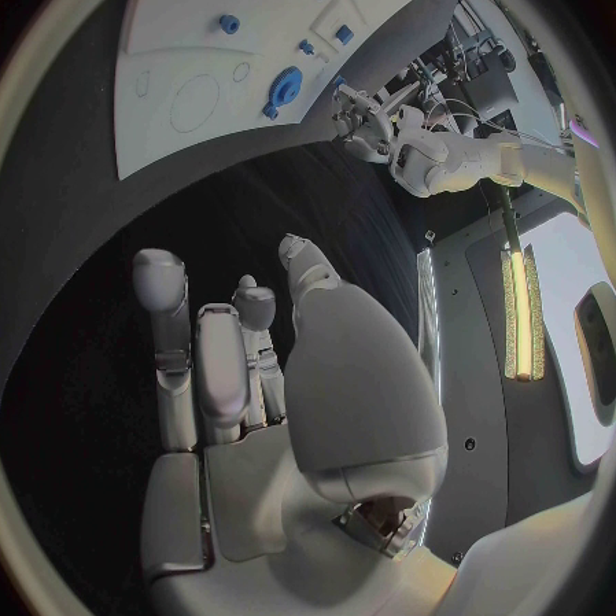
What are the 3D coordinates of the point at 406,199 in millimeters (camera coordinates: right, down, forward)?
(1543, -1351, 2483)

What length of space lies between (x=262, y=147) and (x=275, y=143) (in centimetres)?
4.6

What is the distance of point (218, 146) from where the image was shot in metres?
0.231

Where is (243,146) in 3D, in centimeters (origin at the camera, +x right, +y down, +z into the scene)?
(-11.9, -24.9, 28.9)

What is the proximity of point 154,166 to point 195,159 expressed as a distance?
0.075 metres

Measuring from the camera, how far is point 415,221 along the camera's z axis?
8.590 ft

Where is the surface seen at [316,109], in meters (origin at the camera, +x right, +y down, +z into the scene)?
(0.026, -0.395, 0.361)

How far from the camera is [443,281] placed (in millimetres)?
2146

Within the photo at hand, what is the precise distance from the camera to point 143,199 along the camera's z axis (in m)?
0.171

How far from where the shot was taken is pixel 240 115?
20.7 centimetres

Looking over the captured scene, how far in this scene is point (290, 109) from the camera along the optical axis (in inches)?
11.19

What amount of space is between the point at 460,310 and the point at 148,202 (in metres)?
2.438

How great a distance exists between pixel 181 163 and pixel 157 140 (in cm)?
7.1

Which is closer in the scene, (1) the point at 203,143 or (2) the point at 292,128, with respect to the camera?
(1) the point at 203,143

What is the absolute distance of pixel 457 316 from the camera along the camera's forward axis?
1.669m

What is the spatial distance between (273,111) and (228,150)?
0.095m

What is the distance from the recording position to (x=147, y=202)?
0.600ft

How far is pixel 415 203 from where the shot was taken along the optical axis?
8.147 feet

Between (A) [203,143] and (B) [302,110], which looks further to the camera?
(B) [302,110]

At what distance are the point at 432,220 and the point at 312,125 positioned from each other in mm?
3016
